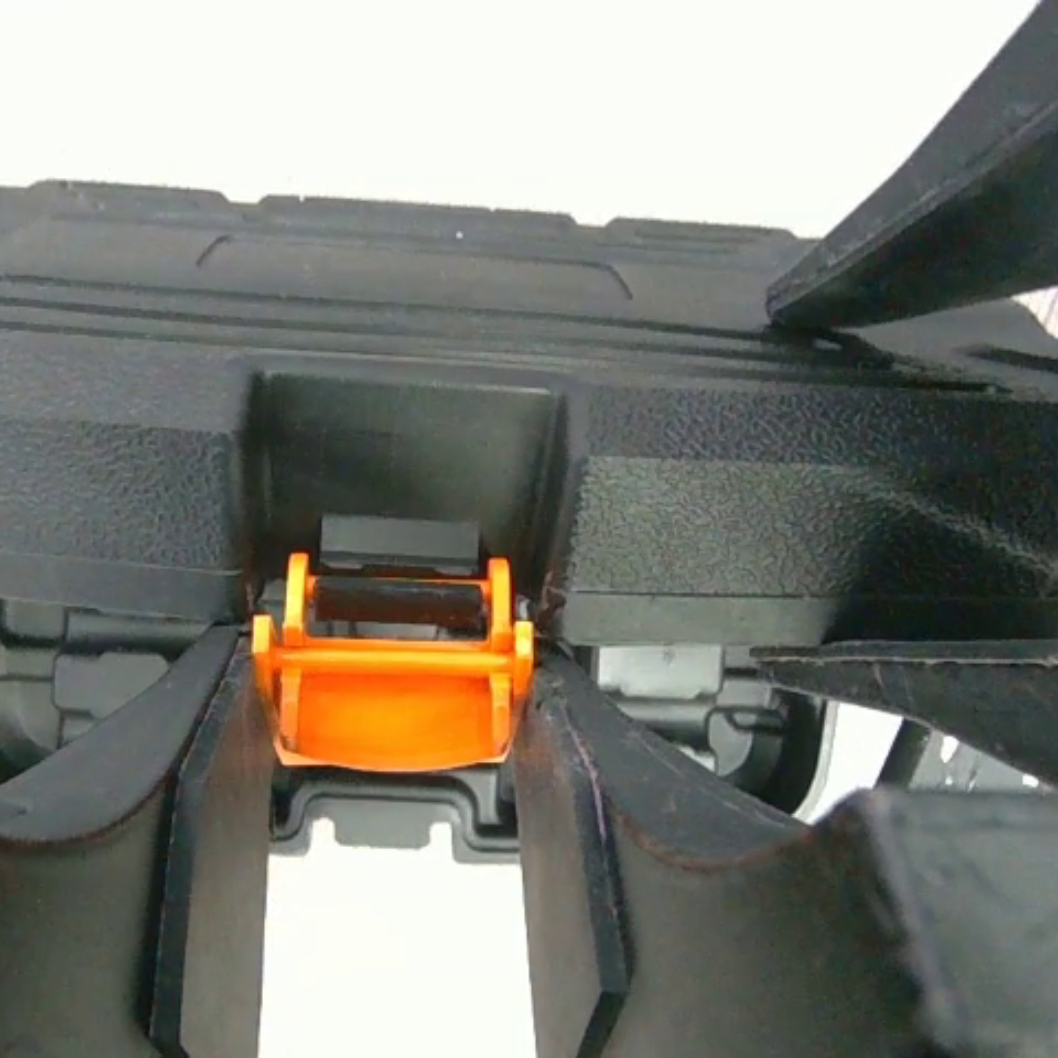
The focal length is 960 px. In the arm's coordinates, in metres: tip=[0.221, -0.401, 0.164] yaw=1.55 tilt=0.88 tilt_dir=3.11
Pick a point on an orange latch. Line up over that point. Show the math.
Orange latch: at (380, 704)
Going straight down, the gripper lands at: (402, 649)
Offset right in the image ≈ -0.003 m
Offset up in the image ≈ -0.005 m
Image right, in the arm's axes = (cos(yaw), sin(yaw)) = (cos(1.55), sin(1.55)) = (0.021, 1.000)
Image up, in the arm's axes = (-sin(yaw), cos(yaw)) = (-1.000, 0.021)
Move = offset right × image right + offset up × image up = -0.003 × (0.021, 1.000) + (-0.005) × (-1.000, 0.021) = (0.005, -0.003) m
Goal = tip + move = (0.221, -0.401) + (0.005, -0.003) = (0.226, -0.404) m
Distance to move = √(0.005² + (-0.003)²) = 0.006 m
Already lined up (within 0.02 m)? 0.006 < 0.02, so yes
